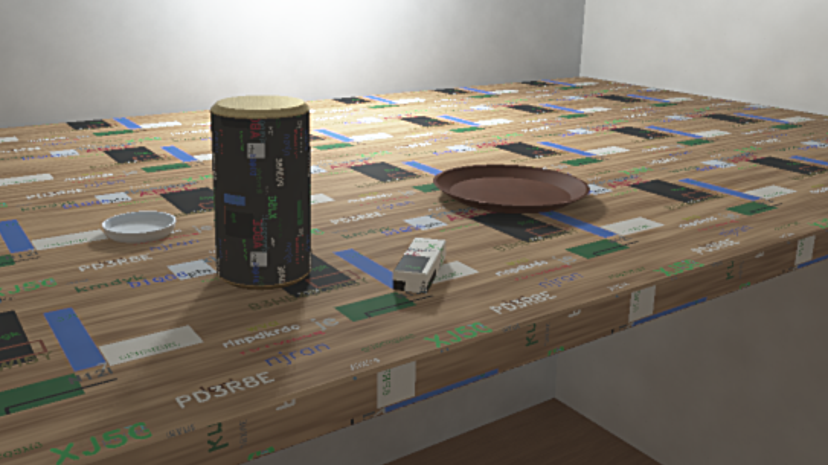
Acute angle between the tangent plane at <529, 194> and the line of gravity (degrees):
90
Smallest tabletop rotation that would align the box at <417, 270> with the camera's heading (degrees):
12
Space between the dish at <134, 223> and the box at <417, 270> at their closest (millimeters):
194
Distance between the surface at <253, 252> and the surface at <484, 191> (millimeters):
302
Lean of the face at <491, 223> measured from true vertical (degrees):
90
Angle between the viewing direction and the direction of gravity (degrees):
71
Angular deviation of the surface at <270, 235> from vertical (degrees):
0
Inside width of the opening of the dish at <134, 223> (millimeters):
54
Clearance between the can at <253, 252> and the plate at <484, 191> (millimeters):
181
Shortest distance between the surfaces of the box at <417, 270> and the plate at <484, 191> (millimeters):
110
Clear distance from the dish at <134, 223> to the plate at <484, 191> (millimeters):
237
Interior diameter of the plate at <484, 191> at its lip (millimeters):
140
